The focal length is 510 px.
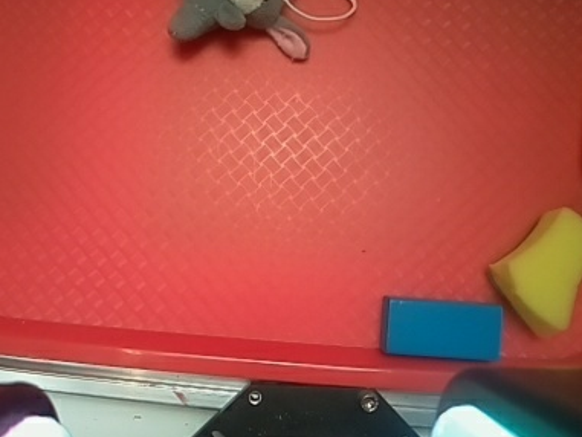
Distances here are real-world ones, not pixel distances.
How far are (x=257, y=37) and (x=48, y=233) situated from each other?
16.4 centimetres

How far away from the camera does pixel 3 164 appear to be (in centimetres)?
27.1

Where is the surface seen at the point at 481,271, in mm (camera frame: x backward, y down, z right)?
(-291, 29, 107)

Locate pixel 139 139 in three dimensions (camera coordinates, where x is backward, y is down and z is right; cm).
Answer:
(-28.1, -4.5, -8.5)

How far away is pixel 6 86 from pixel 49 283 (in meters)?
0.118

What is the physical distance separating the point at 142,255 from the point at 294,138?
0.354 feet

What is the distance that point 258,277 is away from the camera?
280mm

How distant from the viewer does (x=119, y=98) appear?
282 mm

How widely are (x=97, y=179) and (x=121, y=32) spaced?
8.8 centimetres

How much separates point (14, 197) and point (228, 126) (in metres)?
0.129

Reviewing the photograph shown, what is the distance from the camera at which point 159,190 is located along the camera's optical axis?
0.915 ft

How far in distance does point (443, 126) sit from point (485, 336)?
119 mm

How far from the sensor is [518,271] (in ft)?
0.876

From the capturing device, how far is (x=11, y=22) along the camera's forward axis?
280mm

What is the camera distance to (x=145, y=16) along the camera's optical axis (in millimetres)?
288

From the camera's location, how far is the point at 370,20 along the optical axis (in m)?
0.301

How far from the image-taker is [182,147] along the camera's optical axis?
28.3 centimetres

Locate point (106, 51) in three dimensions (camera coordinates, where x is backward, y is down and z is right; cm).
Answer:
(-28.4, -9.8, -10.7)
